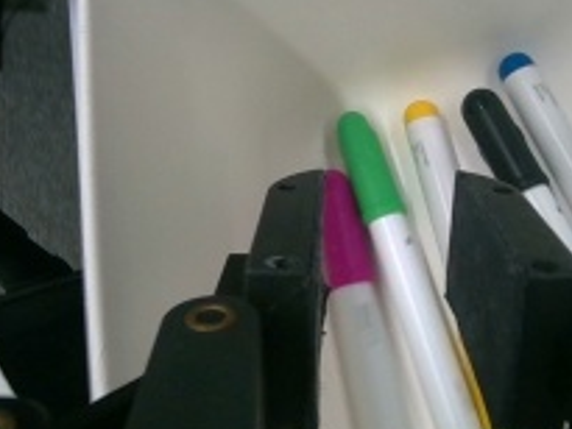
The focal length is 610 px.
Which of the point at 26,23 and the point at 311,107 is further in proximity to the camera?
the point at 26,23

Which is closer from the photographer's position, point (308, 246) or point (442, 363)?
point (308, 246)

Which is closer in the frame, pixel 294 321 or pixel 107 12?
pixel 294 321

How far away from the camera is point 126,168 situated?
117 millimetres

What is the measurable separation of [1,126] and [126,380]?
119.3cm

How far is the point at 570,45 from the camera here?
0.225m

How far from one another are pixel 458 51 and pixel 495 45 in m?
0.014

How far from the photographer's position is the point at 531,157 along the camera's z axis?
0.216 meters

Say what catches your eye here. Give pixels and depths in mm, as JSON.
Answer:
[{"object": "black-capped marker", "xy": [498, 157], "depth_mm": 220}, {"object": "bin floor", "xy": [199, 188], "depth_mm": 151}, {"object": "yellow-capped marker", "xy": [428, 157], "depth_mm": 233}]

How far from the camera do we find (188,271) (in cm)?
13.3

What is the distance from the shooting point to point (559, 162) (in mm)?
213

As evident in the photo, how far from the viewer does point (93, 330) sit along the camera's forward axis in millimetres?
93

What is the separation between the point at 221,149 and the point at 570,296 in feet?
0.379

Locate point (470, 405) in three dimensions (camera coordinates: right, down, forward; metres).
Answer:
(0.063, 0.064, 0.205)

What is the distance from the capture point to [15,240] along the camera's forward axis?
1.643ft

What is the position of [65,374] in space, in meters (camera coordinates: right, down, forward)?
(-0.127, 0.093, 0.369)

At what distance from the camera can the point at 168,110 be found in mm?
143

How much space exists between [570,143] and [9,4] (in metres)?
1.300
